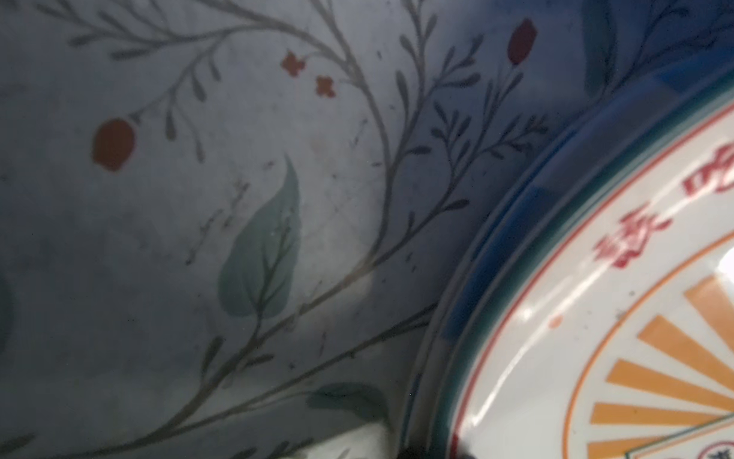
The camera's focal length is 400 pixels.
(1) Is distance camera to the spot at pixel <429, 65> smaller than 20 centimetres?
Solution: yes
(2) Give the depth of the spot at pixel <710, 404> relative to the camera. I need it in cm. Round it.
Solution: around 8 centimetres
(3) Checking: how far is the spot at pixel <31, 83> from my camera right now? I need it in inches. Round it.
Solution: around 3 inches
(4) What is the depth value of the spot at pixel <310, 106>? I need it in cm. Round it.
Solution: around 8 centimetres
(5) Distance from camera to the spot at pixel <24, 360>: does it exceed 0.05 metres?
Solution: yes
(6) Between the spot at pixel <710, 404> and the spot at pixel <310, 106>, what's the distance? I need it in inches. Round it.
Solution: around 4 inches
